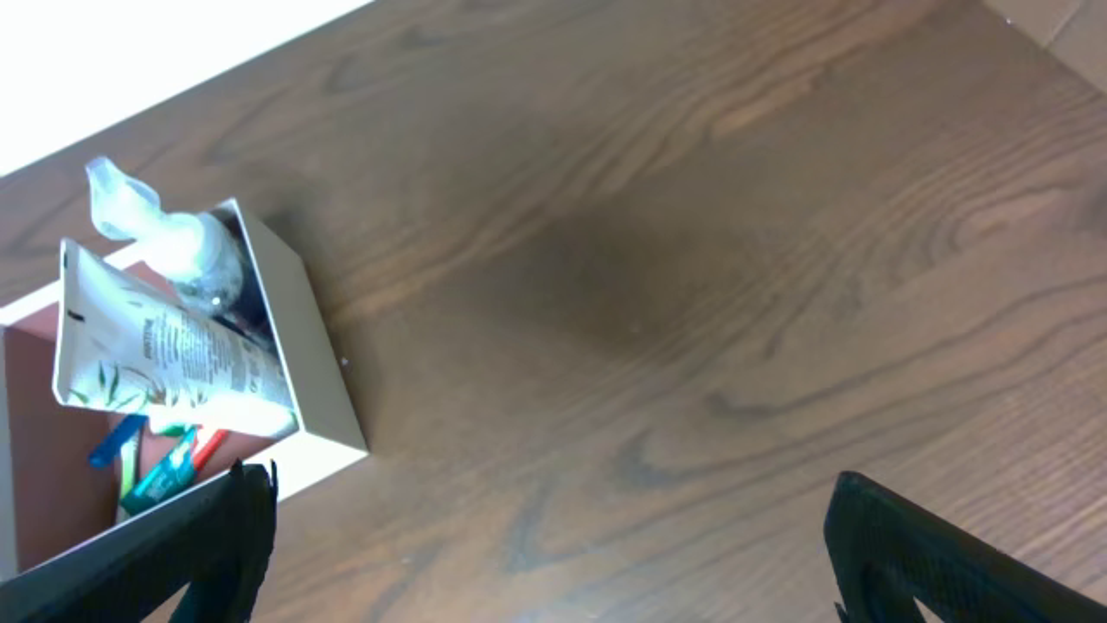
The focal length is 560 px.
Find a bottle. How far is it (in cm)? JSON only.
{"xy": [194, 251], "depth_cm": 34.5}
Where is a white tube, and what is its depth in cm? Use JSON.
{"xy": [151, 360], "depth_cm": 26.5}
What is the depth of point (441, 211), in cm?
48.1
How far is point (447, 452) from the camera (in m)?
0.401
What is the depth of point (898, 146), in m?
0.446
